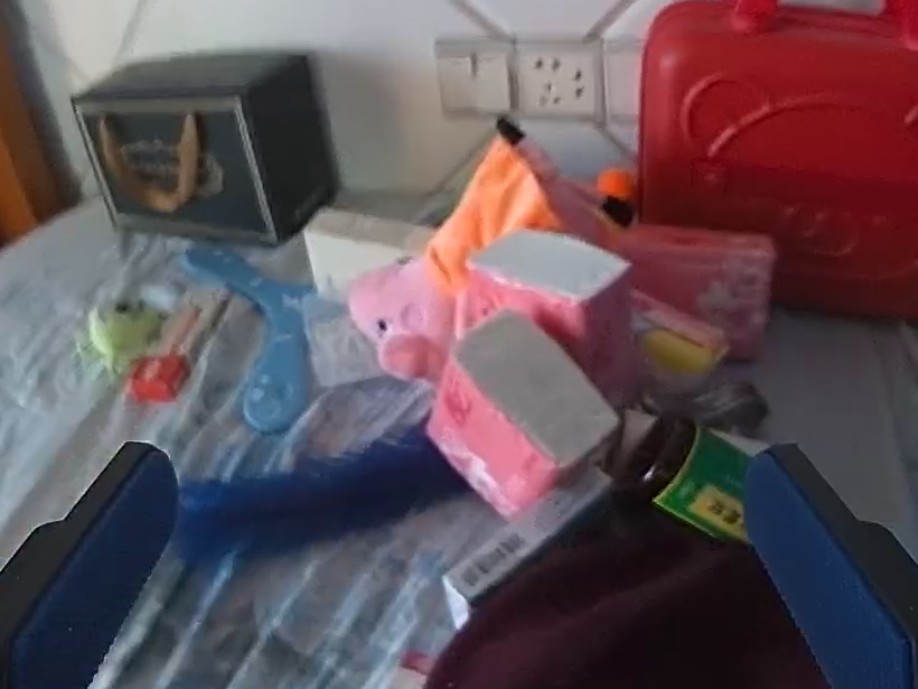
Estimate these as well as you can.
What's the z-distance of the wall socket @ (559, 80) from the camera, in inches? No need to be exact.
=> around 25 in
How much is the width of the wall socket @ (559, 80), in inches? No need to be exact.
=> around 3 in
